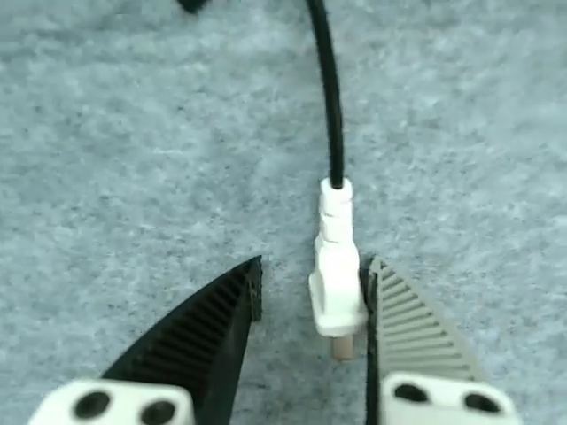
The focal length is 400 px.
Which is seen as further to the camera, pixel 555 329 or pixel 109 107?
pixel 555 329

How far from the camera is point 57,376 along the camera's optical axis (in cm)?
14.1

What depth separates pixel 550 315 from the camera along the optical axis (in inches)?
5.12

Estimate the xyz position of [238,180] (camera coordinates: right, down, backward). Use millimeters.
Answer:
(-12, -9, -106)

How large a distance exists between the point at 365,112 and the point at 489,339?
91 millimetres

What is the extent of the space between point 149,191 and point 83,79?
3.1 centimetres

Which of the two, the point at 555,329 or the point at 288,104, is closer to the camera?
the point at 288,104

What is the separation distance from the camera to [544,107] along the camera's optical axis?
9.8 cm

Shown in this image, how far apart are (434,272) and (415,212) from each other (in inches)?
0.88

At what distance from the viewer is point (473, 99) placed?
0.317 feet

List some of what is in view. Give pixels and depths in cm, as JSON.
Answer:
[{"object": "white two-prong plug", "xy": [337, 283], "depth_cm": 11.2}]

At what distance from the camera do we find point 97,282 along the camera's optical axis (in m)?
0.121

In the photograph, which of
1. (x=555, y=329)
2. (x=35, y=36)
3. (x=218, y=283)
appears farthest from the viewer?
(x=555, y=329)

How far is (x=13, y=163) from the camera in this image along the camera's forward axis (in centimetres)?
10.3

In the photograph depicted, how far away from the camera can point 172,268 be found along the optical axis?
119 millimetres

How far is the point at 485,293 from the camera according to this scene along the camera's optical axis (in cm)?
12.5

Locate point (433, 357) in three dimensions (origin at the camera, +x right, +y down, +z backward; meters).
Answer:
(0.032, 0.030, -0.084)

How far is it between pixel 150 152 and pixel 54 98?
2.5 cm
